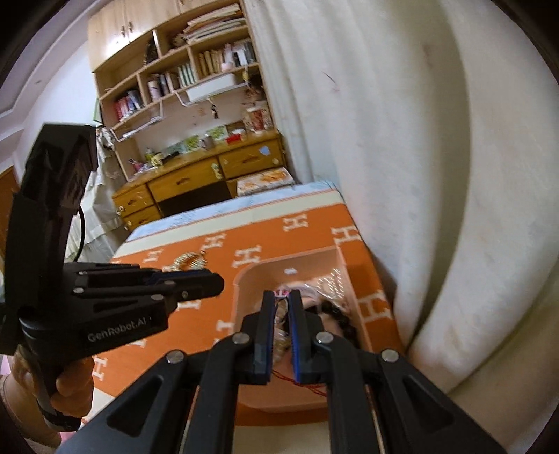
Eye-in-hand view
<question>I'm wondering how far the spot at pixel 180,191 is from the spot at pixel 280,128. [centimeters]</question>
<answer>67.7 cm</answer>
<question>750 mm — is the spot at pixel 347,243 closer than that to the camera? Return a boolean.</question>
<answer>True</answer>
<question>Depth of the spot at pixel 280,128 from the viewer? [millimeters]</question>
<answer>1039 mm</answer>
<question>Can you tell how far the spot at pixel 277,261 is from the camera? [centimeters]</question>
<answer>27.0 cm</answer>
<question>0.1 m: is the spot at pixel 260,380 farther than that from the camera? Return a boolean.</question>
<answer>False</answer>
